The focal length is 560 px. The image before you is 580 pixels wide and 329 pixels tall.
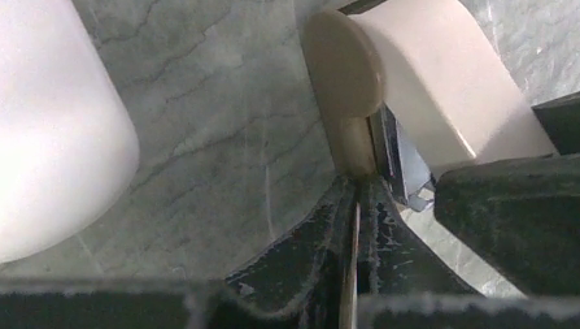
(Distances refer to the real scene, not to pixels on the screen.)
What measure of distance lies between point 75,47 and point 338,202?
6.2cm

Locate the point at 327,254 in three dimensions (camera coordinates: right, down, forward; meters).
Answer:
(0.006, 0.014, 0.091)

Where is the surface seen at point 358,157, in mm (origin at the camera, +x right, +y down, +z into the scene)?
(17, -2, 139)

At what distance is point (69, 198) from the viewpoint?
7.7cm

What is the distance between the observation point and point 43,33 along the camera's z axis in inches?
2.73

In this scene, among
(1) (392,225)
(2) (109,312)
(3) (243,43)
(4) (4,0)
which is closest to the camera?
(2) (109,312)

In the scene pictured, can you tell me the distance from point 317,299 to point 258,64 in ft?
0.239

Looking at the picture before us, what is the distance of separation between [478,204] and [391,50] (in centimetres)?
3.5

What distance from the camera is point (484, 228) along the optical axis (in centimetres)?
10.5

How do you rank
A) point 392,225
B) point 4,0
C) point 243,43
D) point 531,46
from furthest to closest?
point 531,46 > point 243,43 > point 392,225 > point 4,0

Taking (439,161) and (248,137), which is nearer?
(439,161)

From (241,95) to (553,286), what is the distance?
78 mm

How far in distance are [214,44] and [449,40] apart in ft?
0.166

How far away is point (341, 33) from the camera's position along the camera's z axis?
4.63 inches

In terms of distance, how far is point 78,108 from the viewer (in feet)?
0.242

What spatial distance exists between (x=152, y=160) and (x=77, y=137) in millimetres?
52

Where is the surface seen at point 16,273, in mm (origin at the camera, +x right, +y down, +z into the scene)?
(-52, 21, 121)

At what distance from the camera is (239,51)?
0.128 metres

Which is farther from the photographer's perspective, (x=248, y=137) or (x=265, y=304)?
(x=248, y=137)

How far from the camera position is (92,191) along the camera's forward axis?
78 mm

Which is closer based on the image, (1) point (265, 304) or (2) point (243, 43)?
(1) point (265, 304)

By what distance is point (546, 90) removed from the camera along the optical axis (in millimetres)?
193

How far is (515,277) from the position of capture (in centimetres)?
10.5
